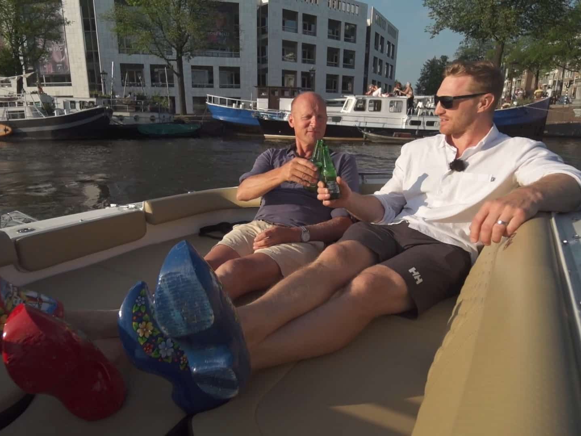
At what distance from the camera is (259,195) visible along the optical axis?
2.22m

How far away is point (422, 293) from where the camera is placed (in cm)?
153

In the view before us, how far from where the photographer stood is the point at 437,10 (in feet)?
61.7

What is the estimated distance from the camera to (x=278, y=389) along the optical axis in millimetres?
1235

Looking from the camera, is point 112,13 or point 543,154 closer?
point 543,154

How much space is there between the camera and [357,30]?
3580cm

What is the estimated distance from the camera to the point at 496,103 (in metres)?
1.89

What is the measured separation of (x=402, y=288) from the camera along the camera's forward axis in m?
1.51

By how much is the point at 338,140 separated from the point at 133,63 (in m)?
18.6

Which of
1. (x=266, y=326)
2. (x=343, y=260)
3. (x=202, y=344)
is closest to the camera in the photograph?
(x=202, y=344)

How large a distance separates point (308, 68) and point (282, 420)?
1348 inches

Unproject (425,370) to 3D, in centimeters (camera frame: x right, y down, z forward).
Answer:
(44, 50, 134)

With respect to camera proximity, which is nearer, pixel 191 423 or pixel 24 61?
pixel 191 423

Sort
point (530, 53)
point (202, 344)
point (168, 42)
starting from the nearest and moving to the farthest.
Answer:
point (202, 344) → point (168, 42) → point (530, 53)

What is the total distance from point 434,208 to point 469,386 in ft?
4.33

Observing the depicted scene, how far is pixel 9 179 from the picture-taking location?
877 cm

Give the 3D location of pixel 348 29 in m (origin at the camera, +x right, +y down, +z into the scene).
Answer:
(5.09, -16.76, 35.94)

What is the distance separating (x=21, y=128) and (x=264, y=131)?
983cm

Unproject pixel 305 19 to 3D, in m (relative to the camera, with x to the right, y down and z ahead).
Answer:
(1.20, -16.29, 33.13)

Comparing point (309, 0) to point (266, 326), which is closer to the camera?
point (266, 326)

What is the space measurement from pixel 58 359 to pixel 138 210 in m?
1.50

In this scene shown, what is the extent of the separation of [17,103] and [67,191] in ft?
40.0

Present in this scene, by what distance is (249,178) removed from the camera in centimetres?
225
